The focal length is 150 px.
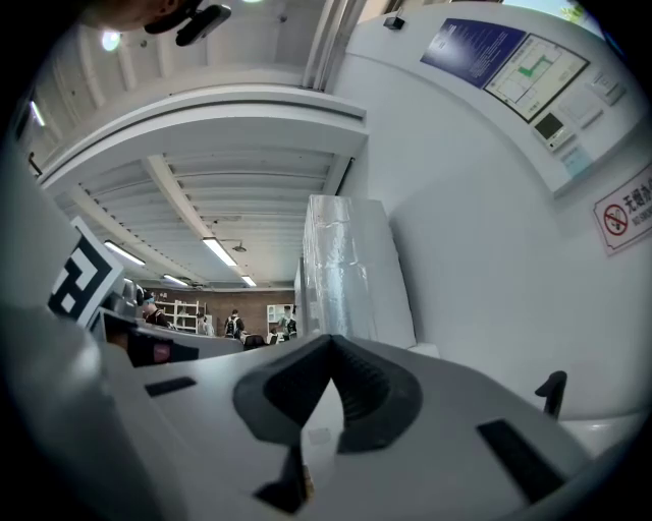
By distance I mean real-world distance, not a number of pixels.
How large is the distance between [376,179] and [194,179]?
1939 mm

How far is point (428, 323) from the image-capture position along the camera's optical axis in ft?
1.69

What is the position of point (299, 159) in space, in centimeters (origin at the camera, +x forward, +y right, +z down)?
(138.6, -30.7, -102.3)

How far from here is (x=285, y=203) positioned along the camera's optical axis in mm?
1989

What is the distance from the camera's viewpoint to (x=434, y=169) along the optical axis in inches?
19.21

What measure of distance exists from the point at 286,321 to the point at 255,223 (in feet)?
12.28

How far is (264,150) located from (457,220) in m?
1.61

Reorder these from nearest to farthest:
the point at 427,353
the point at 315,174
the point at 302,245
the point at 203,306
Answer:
the point at 427,353 < the point at 315,174 < the point at 302,245 < the point at 203,306

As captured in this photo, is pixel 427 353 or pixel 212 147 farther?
pixel 212 147

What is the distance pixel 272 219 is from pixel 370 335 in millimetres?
2260

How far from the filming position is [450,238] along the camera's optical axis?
448mm

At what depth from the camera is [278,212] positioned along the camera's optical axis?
2149mm

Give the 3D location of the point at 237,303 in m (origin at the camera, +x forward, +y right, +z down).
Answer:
(5.357, -3.558, 1.729)

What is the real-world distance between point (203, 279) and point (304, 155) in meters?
6.12

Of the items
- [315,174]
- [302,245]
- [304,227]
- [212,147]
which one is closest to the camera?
[212,147]

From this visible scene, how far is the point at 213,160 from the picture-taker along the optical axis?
1173mm

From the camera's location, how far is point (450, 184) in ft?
1.41

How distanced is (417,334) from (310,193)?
188.0cm

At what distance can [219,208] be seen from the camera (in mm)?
1836

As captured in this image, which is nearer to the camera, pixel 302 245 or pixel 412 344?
pixel 412 344

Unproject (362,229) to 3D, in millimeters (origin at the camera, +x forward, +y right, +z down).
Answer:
(619, 136, -124)

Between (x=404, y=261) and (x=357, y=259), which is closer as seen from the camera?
(x=357, y=259)

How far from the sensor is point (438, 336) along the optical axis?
1.505ft
